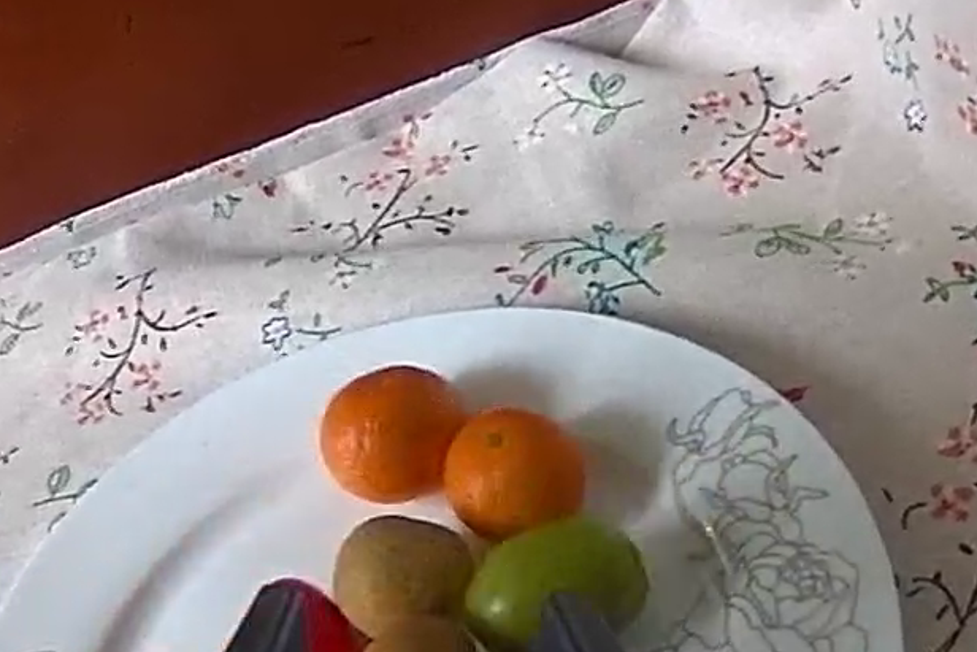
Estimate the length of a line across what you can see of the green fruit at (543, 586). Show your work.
Physical size ~ 3.6 cm
Edge pixels: (463, 609), (642, 559)
Size in the image = sqrt((642 - 463)**2 + (609 - 559)**2) = 186 px
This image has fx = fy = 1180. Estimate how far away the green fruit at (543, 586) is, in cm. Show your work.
Distance from the camera = focal length * physical size / size in the image = 1180 * 3.6 / 186 = 22.8 cm
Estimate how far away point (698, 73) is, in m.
0.35
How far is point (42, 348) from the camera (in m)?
0.36
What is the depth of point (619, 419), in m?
0.26
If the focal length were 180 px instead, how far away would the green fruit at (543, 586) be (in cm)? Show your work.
Distance from the camera = focal length * physical size / size in the image = 180 * 3.6 / 186 = 3.5 cm
